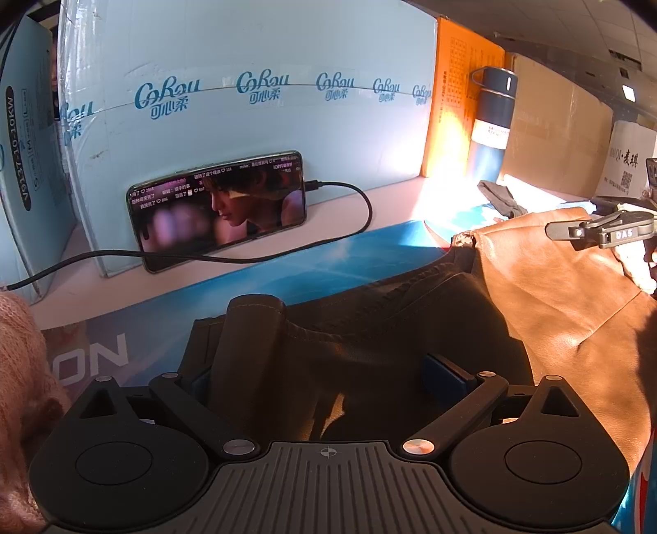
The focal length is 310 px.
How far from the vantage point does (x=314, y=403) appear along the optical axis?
0.13 m

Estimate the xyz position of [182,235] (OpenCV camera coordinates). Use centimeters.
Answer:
(-12.1, -3.9, 22.8)

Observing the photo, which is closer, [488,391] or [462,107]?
[488,391]

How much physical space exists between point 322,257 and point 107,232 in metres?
0.18

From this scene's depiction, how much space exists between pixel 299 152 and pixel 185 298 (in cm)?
18.1

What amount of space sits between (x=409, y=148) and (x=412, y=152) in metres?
0.01

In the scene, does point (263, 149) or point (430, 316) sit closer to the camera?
point (430, 316)

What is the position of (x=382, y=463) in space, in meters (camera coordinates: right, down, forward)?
(0.011, 0.037, 0.055)

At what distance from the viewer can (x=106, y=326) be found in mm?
169

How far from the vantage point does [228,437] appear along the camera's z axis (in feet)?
0.21

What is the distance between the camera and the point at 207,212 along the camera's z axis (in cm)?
23.5

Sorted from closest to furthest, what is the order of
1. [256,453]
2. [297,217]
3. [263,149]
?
1. [256,453]
2. [263,149]
3. [297,217]

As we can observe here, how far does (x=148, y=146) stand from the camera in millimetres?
187

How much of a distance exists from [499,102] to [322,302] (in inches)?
18.34

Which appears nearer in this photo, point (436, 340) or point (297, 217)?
point (436, 340)

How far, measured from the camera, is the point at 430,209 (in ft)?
1.20

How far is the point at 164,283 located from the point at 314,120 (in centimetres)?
21.0

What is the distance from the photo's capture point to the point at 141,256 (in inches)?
8.10

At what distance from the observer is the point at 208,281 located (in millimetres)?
219

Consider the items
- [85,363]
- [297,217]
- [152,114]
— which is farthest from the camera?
[297,217]

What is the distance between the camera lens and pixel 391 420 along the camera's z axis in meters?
0.13

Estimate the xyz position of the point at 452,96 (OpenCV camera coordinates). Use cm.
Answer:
(20.1, -30.7, 41.0)

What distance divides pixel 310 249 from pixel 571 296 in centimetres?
23.7
